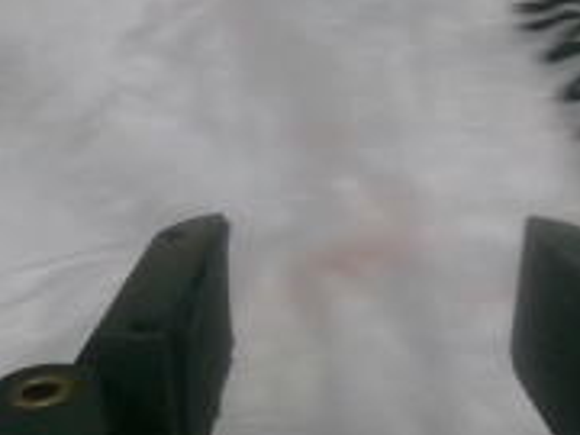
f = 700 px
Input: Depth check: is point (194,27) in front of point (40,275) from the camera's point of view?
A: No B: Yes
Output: A
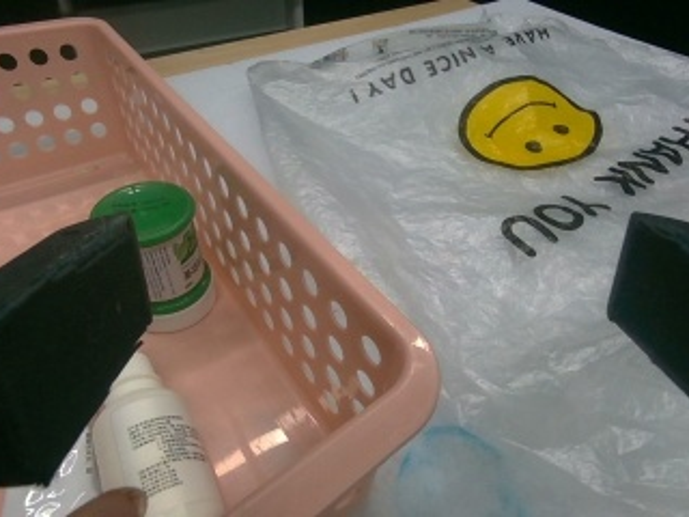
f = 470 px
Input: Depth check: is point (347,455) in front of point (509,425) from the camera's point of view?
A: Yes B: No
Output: A
